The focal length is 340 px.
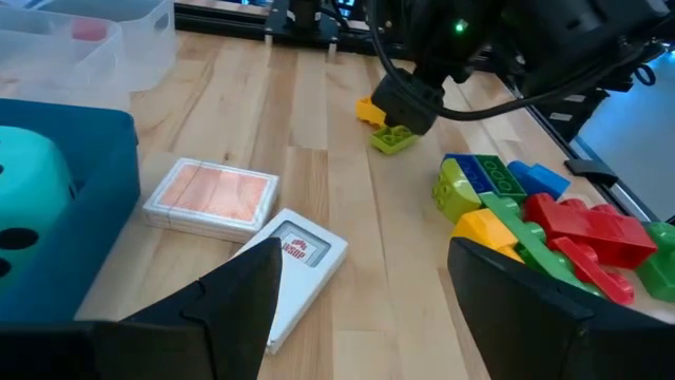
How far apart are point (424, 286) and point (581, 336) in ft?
0.708

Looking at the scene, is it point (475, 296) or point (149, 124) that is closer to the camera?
point (475, 296)

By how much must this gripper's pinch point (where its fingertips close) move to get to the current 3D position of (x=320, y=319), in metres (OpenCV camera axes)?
(-0.024, 0.067, 0.124)

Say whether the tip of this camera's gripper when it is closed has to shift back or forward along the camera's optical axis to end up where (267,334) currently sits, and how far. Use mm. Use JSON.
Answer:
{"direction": "back", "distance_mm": 20}

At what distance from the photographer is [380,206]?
324 mm

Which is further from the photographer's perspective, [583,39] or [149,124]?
[149,124]

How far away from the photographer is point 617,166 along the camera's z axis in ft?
7.010

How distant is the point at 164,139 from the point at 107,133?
8.4 cm

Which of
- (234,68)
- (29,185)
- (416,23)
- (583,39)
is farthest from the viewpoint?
(234,68)

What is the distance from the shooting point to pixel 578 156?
450mm

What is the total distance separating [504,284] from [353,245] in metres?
0.210

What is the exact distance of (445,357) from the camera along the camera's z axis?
227 mm

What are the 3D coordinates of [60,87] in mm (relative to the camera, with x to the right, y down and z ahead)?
(-226, -86, 273)

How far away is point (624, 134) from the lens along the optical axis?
2.478 meters

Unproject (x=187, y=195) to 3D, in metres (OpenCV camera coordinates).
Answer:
(-0.121, 0.002, 0.270)

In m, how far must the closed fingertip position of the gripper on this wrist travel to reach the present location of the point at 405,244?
0.192

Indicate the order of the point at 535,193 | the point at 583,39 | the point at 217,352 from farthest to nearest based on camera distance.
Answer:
1. the point at 535,193
2. the point at 583,39
3. the point at 217,352

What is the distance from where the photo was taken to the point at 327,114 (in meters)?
0.433

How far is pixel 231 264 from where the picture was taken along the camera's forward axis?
0.082 m

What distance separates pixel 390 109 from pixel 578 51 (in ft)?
0.432

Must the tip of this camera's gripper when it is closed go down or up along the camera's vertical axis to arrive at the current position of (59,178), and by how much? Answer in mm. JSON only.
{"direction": "up", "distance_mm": 27}

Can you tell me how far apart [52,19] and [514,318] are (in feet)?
1.639

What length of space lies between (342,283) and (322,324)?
0.119 ft

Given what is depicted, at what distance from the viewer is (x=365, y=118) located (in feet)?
1.387

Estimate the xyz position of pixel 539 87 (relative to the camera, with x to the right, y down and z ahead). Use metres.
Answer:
(0.133, -0.071, 0.226)

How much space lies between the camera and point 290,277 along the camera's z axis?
0.231 meters

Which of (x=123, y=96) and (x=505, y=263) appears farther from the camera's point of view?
(x=123, y=96)
